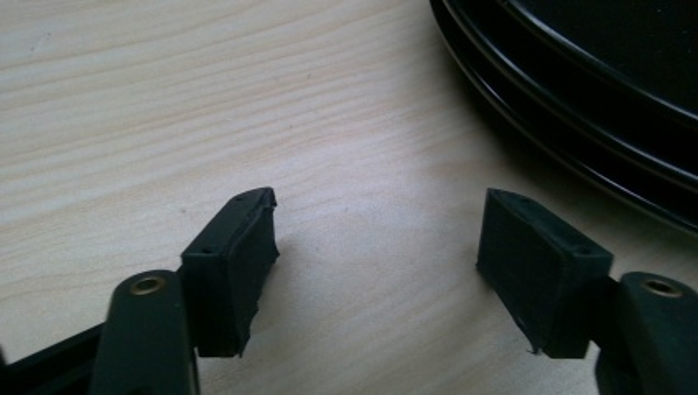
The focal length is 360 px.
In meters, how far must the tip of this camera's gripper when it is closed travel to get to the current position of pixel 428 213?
0.015

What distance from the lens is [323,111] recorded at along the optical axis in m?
0.135

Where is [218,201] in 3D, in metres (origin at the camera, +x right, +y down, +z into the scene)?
(-0.042, 0.002, 0.115)

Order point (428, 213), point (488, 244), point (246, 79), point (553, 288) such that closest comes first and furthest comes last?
point (553, 288)
point (488, 244)
point (428, 213)
point (246, 79)

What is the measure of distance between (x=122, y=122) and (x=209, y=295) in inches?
3.93

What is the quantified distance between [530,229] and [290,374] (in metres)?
0.067

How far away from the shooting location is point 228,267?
0.207ft

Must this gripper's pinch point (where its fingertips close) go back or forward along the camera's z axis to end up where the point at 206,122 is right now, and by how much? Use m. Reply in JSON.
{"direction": "forward", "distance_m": 0.019}

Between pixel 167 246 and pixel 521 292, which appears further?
pixel 167 246

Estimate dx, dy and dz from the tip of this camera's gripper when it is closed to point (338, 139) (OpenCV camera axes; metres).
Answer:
(-0.014, -0.027, 0.016)

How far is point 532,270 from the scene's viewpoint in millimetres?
72

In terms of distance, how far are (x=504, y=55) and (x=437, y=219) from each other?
0.167ft

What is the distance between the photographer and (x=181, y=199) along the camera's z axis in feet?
0.377

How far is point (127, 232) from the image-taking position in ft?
0.356

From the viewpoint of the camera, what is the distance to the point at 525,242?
0.074m

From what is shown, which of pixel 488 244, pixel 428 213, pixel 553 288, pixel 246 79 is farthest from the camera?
pixel 246 79

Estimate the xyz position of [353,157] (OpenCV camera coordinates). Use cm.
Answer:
(0.2, -1.4, 12.4)

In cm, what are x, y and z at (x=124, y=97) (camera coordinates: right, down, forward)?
(-8.7, -3.9, 13.8)

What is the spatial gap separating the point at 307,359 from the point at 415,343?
0.029 meters

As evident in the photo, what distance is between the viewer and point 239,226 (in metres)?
0.073

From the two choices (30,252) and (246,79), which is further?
(246,79)

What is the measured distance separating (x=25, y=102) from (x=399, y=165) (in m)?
0.144

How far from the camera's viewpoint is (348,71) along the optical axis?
14.6cm

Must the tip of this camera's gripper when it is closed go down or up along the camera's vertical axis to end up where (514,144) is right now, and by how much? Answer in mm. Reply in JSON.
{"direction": "up", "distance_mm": 26}

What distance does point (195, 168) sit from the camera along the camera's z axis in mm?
121
